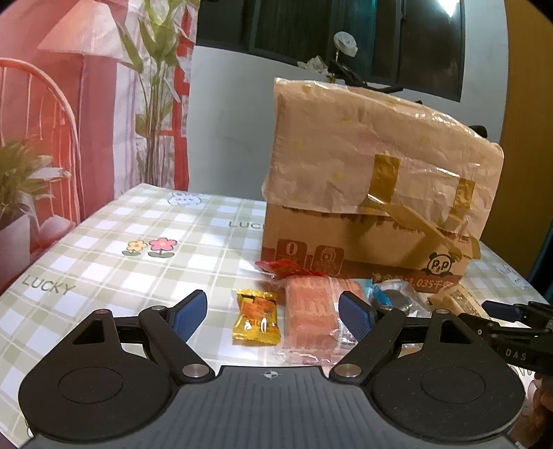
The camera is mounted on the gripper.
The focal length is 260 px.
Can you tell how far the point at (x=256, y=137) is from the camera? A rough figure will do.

1.37 metres

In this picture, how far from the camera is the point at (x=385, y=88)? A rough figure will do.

0.95 metres

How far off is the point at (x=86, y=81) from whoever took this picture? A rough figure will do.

0.32 metres

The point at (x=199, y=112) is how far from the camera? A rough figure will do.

1.07 metres

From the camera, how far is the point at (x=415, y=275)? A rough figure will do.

0.30 metres

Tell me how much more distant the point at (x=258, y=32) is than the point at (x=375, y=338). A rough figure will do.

1.13 metres

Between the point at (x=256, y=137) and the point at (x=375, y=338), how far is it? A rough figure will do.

1.42 metres

